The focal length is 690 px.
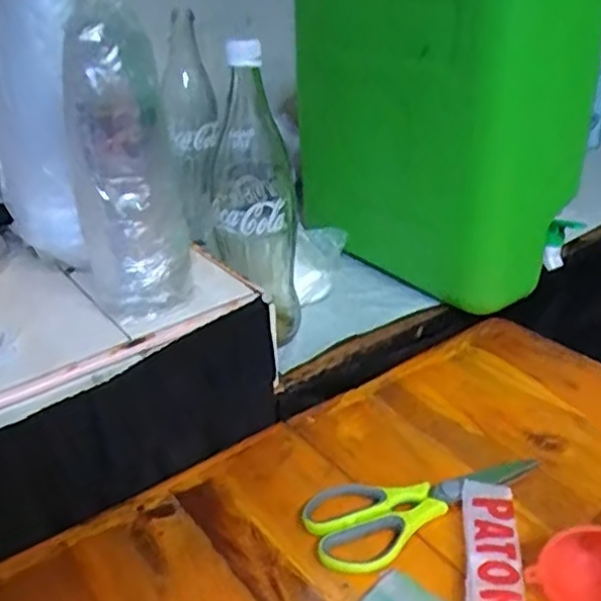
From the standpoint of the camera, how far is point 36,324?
56.1cm

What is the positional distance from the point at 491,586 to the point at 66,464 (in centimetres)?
31.2

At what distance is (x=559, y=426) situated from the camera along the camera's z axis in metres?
0.617

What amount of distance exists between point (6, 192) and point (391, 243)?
0.394m

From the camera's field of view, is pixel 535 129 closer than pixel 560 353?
Yes

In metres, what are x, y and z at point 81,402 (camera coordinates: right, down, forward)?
(-0.158, 0.073, 0.497)

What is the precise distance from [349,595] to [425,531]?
0.076 m

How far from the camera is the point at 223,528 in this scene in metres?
0.538

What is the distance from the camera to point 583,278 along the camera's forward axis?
2.939ft

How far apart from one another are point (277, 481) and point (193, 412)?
0.310ft

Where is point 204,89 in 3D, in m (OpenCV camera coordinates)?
(-0.109, -0.242, 0.785)

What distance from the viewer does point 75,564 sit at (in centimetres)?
51.2

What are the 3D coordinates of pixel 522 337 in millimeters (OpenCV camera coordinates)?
(240, 40, 741)

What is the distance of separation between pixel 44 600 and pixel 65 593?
0.014 metres

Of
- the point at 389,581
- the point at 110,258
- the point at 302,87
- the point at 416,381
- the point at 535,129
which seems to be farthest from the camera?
the point at 302,87

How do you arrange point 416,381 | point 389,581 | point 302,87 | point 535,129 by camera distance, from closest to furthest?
point 389,581
point 535,129
point 416,381
point 302,87

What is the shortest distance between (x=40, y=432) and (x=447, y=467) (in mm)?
331

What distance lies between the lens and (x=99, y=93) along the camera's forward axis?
1.467ft

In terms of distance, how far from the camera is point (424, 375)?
0.692 meters

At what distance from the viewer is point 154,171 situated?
1.627 ft

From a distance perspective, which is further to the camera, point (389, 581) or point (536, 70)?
point (536, 70)

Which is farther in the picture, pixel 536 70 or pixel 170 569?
pixel 536 70

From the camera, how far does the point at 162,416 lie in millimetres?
533
